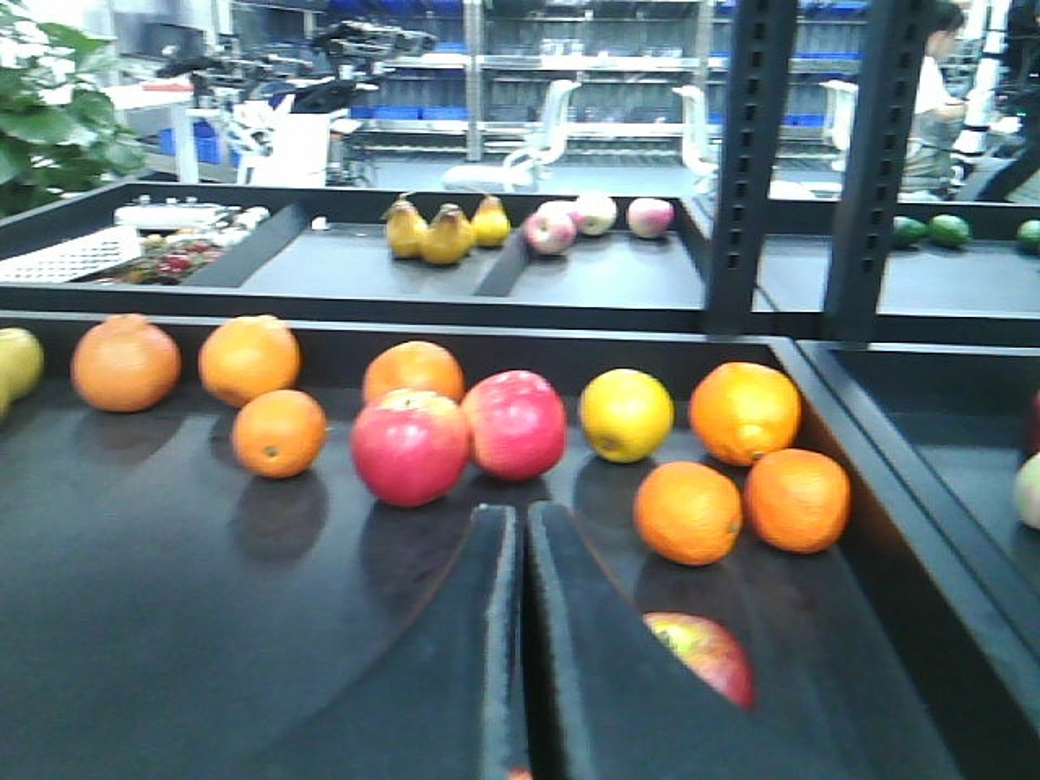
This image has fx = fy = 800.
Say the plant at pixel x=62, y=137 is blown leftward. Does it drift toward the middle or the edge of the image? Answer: the edge
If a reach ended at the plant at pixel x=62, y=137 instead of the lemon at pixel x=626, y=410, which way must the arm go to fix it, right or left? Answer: right
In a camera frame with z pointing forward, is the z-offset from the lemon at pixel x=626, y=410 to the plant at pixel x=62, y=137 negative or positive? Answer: positive
